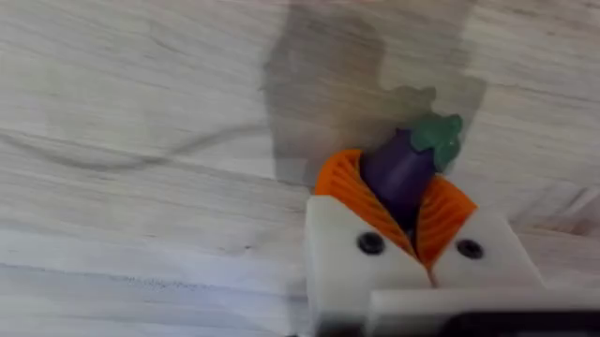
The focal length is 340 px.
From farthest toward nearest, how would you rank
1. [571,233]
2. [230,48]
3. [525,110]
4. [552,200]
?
[571,233], [552,200], [525,110], [230,48]

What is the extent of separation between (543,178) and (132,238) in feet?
0.836

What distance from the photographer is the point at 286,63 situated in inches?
5.92

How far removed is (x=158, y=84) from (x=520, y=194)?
21.5 centimetres

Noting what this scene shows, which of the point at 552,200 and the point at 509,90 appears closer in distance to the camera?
the point at 509,90

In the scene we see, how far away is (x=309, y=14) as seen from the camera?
0.139 meters

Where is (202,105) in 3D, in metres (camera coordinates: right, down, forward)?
(-0.045, -0.032, 0.161)

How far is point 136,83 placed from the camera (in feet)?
0.502

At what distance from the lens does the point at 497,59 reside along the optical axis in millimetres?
155

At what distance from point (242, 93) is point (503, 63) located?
121mm

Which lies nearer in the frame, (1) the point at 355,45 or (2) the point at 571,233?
(1) the point at 355,45

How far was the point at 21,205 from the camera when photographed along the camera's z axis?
19.5 cm

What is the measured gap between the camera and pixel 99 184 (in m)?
0.188

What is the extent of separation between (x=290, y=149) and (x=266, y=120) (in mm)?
21

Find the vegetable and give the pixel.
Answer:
(402, 170)

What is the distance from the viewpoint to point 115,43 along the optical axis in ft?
0.465

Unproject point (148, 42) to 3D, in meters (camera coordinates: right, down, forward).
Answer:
(-0.062, -0.054, 0.142)

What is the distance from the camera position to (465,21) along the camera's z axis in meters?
0.143
